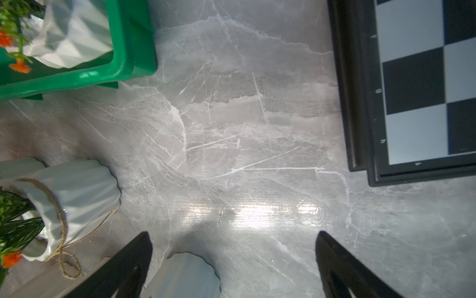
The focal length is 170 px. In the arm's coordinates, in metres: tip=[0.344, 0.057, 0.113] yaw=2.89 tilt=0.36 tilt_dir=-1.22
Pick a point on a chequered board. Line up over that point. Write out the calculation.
Chequered board: pixel (427, 30)
Where the gripper would land: (253, 177)
Gap right in the picture ≈ 0.117 m
Gap up in the picture ≈ 0.118 m
Picture right, in the arm's axes = (cos(yaw), sin(yaw)) = (cos(2.89), sin(2.89)) = (-0.969, 0.249)
Picture up, in the arm's axes = (-sin(yaw), cos(yaw)) = (-0.249, -0.969)
Move = gap right · picture right + gap up · picture up = 0.117 · (-0.969, 0.249) + 0.118 · (-0.249, -0.969) = (-0.143, -0.085) m
Target = tip + move = (0.344, 0.057) + (-0.143, -0.085) = (0.201, -0.028) m
Distance to move = √((-0.143)² + (-0.085)²) = 0.166 m
Lined up before the move (within 0.02 m)? 0.166 ≥ 0.02, so no
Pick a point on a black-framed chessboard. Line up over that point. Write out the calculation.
Black-framed chessboard: pixel (405, 44)
Where the gripper would land: (253, 177)
Gap right in the picture ≈ 0.107 m
Gap up in the picture ≈ 0.111 m
Picture right, in the arm's axes = (cos(yaw), sin(yaw)) = (cos(2.89), sin(2.89)) = (-0.969, 0.249)
Picture up, in the arm's axes = (-sin(yaw), cos(yaw)) = (-0.249, -0.969)
Move = gap right · picture right + gap up · picture up = 0.107 · (-0.969, 0.249) + 0.111 · (-0.249, -0.969) = (-0.131, -0.081) m
Target = tip + move = (0.344, 0.057) + (-0.131, -0.081) = (0.213, -0.024) m
Distance to move = √((-0.131)² + (-0.081)²) = 0.154 m
Lined up before the move (within 0.02 m)? 0.154 ≥ 0.02, so no
